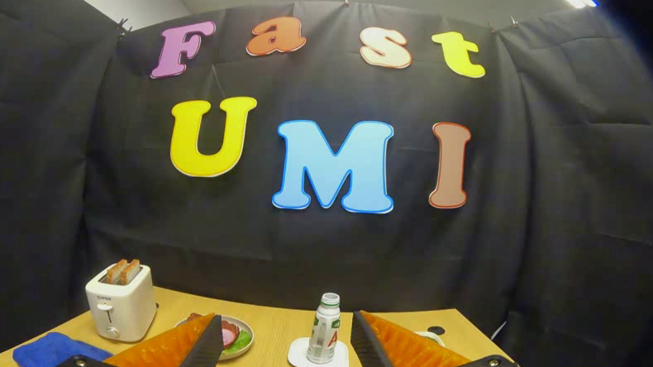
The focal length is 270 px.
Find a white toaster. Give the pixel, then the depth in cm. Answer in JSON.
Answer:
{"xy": [121, 304], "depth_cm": 34.0}

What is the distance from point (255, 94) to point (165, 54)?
17.79 inches

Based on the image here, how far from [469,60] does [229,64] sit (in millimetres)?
852

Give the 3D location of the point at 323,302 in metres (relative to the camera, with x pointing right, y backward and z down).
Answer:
(0.000, -0.440, 0.248)

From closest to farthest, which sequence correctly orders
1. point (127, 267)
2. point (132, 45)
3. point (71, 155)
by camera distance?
point (127, 267), point (71, 155), point (132, 45)

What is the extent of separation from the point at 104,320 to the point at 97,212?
0.563 m

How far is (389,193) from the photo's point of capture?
732 millimetres

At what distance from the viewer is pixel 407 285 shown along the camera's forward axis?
0.723 metres

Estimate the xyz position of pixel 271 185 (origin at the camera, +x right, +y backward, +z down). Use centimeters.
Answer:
(-15.0, -72.3, 0.6)

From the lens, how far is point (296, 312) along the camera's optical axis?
689mm

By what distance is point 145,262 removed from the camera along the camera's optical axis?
0.684m

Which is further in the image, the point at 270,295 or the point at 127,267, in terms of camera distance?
the point at 270,295

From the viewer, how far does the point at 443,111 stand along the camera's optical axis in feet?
2.471

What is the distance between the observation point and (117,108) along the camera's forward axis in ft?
2.361

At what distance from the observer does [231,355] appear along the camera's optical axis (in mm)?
401

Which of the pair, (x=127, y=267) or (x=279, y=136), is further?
(x=279, y=136)

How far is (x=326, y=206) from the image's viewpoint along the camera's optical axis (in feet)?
2.369

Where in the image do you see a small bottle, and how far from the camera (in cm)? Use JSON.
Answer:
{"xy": [324, 329], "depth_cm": 42.6}

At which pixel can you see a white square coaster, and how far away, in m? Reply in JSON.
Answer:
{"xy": [338, 361], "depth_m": 0.441}

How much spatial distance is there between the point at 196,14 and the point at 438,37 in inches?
37.16

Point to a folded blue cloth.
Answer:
(54, 352)
